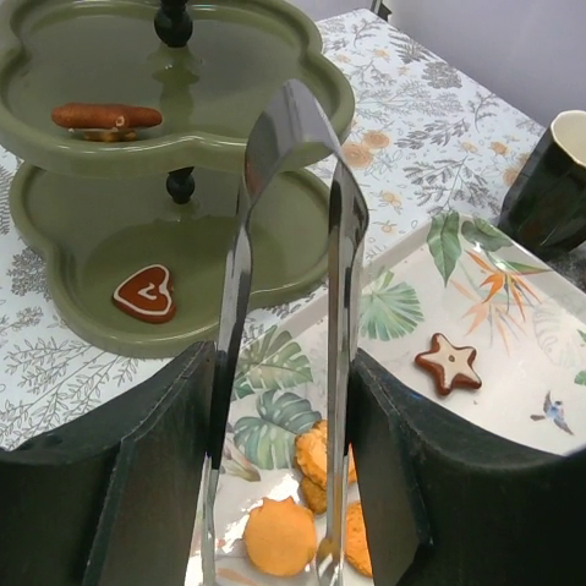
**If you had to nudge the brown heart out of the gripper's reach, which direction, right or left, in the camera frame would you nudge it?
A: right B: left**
B: left

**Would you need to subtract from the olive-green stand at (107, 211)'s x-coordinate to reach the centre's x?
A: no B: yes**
A: no

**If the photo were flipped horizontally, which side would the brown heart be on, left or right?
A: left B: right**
B: right

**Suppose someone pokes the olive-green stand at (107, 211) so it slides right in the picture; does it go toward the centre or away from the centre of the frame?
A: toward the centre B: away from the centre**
A: toward the centre

